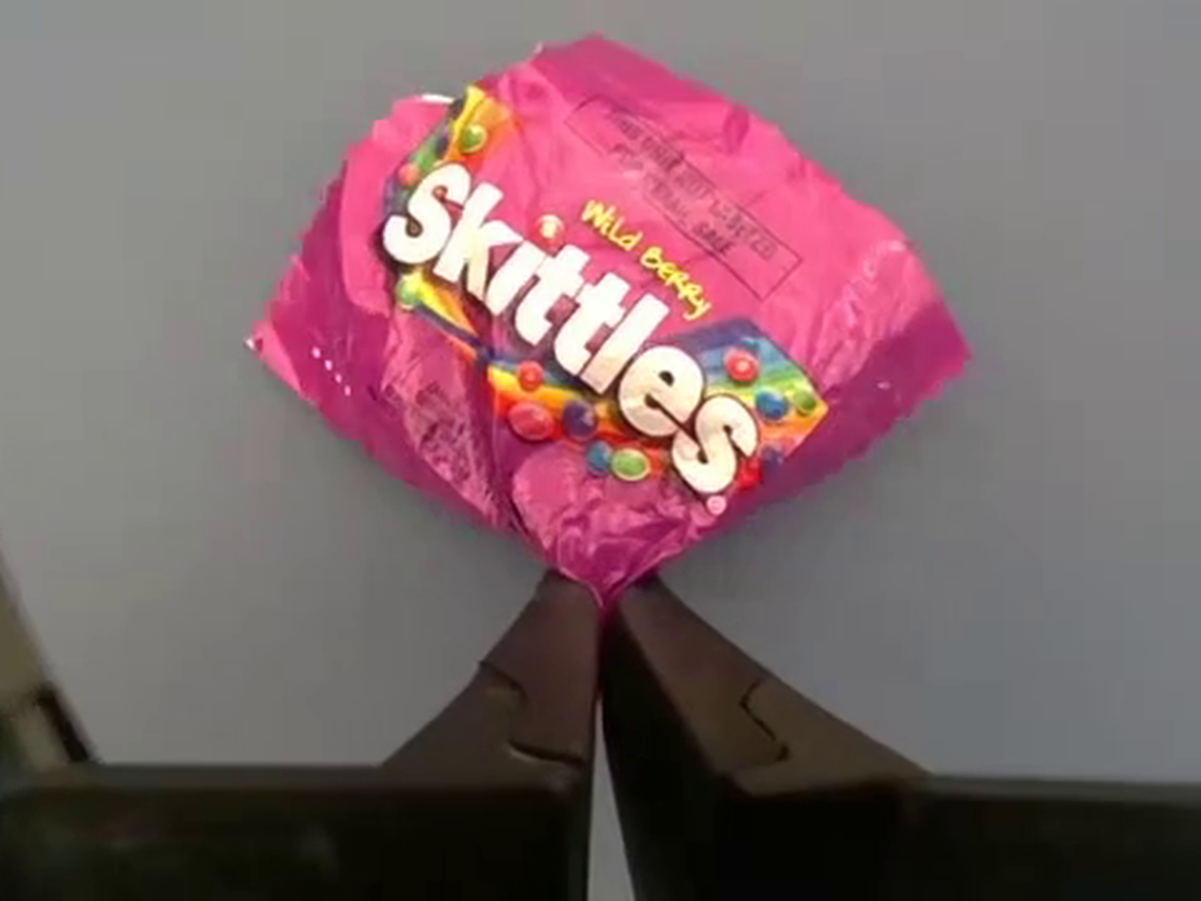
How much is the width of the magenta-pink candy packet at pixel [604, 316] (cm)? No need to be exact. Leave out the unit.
7
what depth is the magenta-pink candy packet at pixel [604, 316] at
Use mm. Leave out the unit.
100
